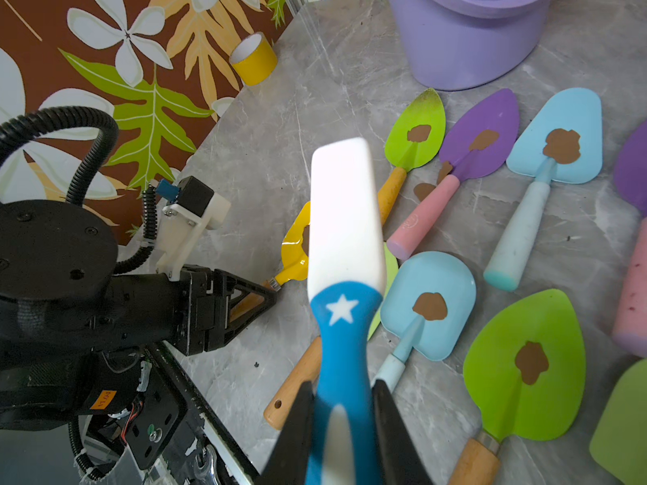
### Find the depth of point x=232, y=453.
about 11.1 inches

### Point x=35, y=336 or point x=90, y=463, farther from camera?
point x=90, y=463

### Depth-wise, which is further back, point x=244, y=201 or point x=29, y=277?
point x=244, y=201

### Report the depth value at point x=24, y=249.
about 5.7 inches

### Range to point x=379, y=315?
about 10.4 inches

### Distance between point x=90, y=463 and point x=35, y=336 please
about 12.1 inches

